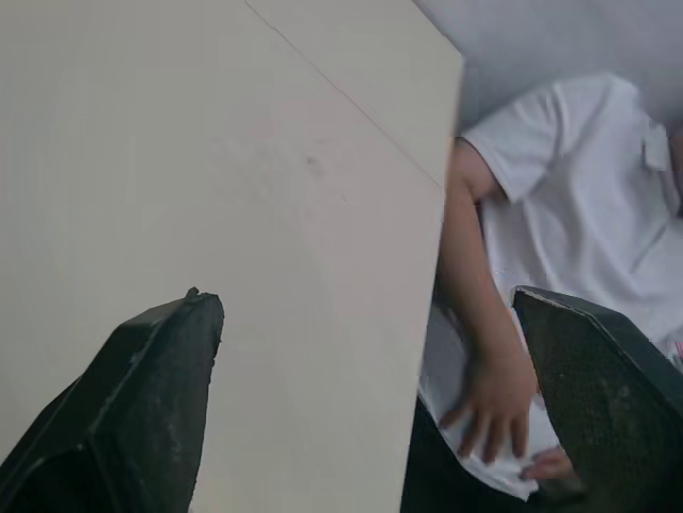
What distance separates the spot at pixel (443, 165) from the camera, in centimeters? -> around 45.9 cm
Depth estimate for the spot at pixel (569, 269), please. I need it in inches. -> around 23.0 in
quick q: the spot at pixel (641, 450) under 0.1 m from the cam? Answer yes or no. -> yes
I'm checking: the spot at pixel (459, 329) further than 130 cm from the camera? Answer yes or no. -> no
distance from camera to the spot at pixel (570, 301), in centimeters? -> around 8.1 cm
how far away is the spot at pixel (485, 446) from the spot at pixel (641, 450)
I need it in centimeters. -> around 48.2 cm
